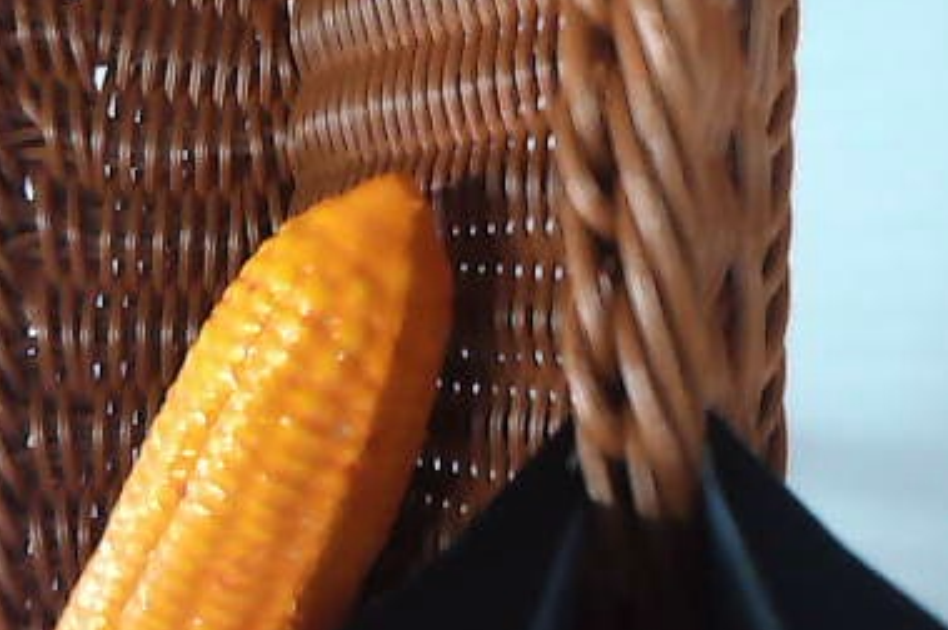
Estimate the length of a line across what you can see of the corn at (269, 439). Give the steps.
True size ≈ 4.5 cm
Endpoints: (170, 392), (397, 501)
Apparent size = √((397 - 170)² + (501 - 392)²) = 252 px
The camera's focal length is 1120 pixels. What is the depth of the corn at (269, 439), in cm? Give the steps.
Distance from the camera = focal length · true size / apparent size = 1120 · 4.5 / 252 = 20.0 cm
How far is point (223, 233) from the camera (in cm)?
25.5
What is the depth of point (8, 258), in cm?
23.1
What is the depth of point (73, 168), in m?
0.241
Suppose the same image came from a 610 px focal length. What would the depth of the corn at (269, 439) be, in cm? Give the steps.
Distance from the camera = focal length · true size / apparent size = 610 · 4.5 / 252 = 10.9 cm
